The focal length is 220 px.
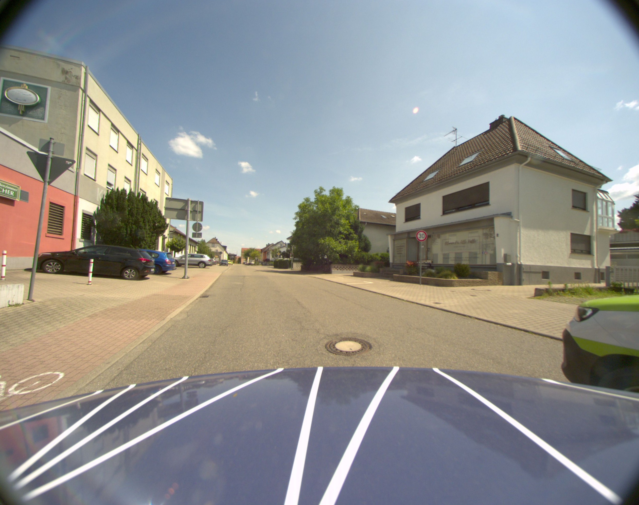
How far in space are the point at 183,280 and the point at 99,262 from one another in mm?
3868

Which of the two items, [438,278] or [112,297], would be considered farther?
[438,278]

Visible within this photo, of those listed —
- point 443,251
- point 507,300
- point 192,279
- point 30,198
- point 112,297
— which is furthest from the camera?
point 443,251

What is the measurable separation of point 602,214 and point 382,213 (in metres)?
21.0

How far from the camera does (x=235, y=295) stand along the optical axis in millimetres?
9604

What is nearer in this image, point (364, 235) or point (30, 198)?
point (30, 198)

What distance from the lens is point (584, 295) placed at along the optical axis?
863 centimetres

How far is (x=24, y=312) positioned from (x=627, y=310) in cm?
1514

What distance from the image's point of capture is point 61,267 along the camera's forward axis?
9364 mm

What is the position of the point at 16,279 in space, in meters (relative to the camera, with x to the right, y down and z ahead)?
(-10.97, 0.86, 8.09)

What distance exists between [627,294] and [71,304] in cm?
1940

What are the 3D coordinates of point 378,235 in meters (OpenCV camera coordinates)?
(7.46, -2.54, 29.16)

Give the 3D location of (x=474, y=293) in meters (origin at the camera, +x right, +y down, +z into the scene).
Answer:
(6.70, 1.68, 9.77)

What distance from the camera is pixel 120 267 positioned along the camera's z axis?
33.1 feet

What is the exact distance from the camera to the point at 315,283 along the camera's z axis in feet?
47.4

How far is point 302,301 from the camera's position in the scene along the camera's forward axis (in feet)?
27.1

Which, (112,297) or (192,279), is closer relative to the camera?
(112,297)

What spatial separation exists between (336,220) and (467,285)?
1616 cm

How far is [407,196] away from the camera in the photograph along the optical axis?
20269 millimetres

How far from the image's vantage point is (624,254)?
2334 centimetres

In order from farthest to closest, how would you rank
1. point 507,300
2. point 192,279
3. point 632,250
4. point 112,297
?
point 632,250 > point 192,279 > point 507,300 > point 112,297

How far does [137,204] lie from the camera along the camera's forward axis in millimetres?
14751

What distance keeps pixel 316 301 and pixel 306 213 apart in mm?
17737
